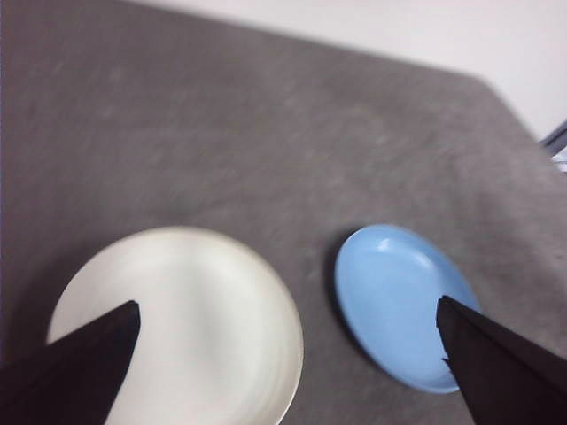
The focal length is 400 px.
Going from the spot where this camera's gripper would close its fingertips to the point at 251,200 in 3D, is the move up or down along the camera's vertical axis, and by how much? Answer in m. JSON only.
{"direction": "up", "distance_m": 0.044}

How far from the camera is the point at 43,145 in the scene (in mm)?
408

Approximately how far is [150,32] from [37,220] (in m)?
0.36

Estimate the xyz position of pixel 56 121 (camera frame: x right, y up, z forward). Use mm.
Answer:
(-249, 97, 431)

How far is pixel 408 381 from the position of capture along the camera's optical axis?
40.1cm

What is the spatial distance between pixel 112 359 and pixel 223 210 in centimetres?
35.5

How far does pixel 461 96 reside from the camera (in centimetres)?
97.4

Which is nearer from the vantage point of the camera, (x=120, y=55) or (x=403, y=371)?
(x=403, y=371)

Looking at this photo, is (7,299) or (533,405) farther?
(7,299)

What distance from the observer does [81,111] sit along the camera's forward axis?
454 mm

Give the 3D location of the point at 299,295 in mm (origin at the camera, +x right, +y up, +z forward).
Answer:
(9, -89, 432)

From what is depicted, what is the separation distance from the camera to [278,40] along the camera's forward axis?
751 millimetres

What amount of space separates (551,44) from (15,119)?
118.4 cm

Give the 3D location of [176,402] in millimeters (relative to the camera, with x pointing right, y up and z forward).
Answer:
(-90, -151, 321)

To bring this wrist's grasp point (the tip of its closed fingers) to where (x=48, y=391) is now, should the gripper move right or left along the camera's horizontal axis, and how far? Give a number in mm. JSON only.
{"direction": "left", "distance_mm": 51}

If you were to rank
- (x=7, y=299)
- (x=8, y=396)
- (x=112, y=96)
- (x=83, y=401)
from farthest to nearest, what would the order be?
(x=112, y=96) → (x=7, y=299) → (x=83, y=401) → (x=8, y=396)

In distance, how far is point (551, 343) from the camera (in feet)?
1.86

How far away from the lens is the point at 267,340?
0.39 m

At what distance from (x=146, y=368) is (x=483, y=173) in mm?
701

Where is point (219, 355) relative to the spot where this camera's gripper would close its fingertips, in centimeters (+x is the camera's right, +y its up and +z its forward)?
(-6.4, -9.7, 23.5)

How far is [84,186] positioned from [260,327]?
0.22m

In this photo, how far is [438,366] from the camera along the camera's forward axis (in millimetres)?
441

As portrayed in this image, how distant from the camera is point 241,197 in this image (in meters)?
0.48

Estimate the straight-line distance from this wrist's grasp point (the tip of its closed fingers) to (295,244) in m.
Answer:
0.35

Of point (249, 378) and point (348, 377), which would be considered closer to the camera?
point (249, 378)

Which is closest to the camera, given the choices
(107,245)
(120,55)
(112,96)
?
(107,245)

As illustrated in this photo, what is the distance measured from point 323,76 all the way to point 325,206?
0.32 meters
